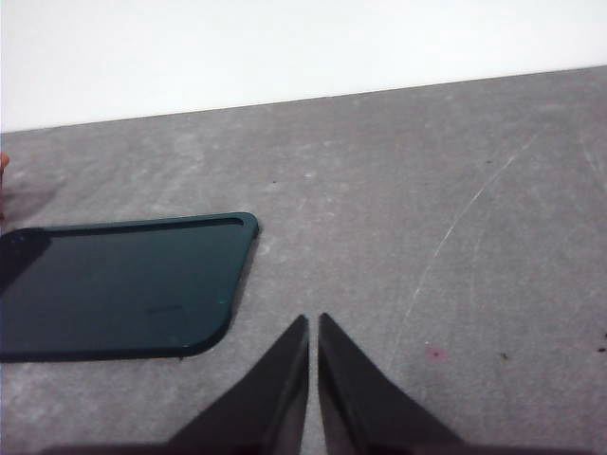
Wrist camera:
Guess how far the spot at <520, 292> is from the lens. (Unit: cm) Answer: The camera is 28.4 centimeters from the spot at <520, 292>.
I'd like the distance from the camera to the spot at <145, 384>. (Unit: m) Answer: 0.261 meters, roughly.
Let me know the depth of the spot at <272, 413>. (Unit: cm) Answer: 7.4 centimeters, roughly.
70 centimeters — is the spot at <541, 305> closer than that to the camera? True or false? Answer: true
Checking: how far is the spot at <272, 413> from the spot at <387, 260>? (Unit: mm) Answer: The distance is about 265 millimeters.
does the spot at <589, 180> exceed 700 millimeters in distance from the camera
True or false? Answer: false
